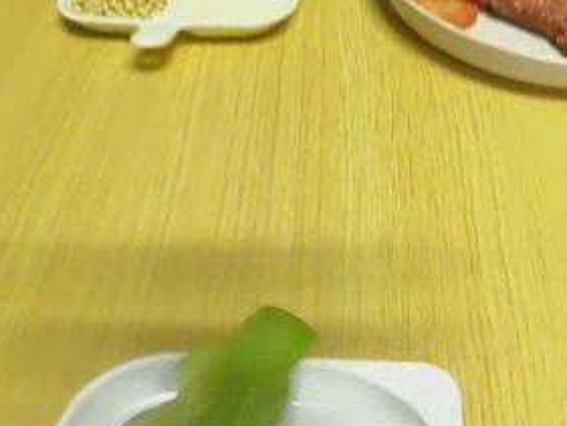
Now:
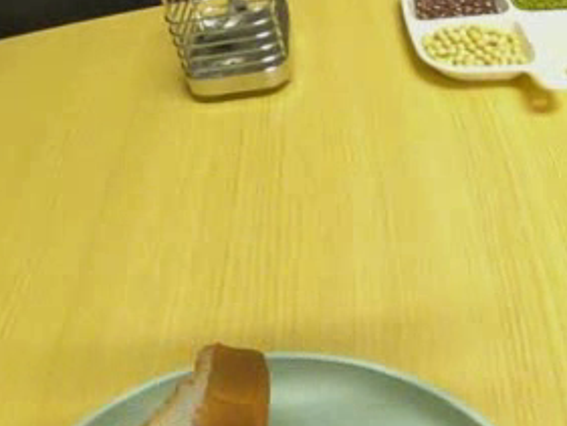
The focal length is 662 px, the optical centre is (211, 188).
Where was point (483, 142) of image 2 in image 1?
[63, 91]
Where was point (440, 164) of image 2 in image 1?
[8, 109]
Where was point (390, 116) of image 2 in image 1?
[5, 56]
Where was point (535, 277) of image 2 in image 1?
[7, 228]
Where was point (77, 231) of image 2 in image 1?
out of view
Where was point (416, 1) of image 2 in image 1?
out of view
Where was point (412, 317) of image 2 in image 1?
out of view
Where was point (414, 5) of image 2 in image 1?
out of view
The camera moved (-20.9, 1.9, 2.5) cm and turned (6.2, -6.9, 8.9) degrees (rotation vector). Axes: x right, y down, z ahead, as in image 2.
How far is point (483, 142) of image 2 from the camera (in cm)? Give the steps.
Same point in image 1: (63, 91)
Lens distortion: too large to triangulate
Estimated depth ≈ 37.1 cm
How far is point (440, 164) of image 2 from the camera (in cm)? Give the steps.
Same point in image 1: (8, 109)
Lens distortion: too large to triangulate
Estimated depth ≈ 36.6 cm
